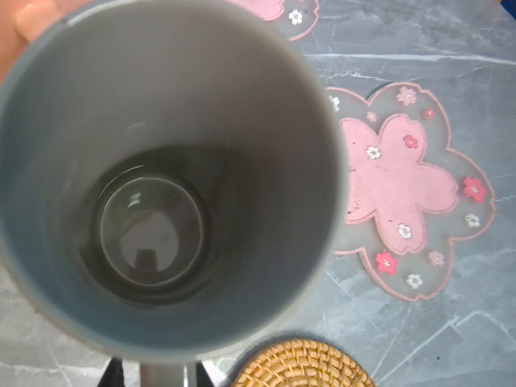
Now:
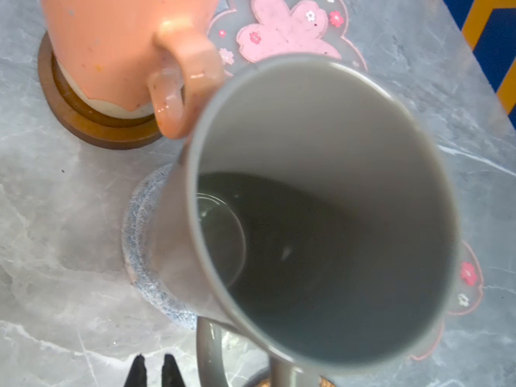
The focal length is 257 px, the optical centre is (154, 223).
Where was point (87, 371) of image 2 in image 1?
[65, 386]
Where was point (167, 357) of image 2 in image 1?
moved
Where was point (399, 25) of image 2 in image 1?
out of view
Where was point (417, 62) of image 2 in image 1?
out of view
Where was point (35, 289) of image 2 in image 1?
out of view
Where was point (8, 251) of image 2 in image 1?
out of view
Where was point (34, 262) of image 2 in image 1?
out of view
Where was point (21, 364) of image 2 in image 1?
out of view
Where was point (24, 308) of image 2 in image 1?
out of view
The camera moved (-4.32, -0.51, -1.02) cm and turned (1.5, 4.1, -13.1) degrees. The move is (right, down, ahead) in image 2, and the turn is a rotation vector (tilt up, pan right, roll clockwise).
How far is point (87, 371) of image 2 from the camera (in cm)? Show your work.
In image 1: (65, 386)
Lens distortion: small, but non-square pixels can throw off triangulation
Depth ≈ 15.9 cm
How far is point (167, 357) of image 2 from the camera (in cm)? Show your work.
In image 1: it moved, so can't triangulate
Depth ≈ 9.1 cm
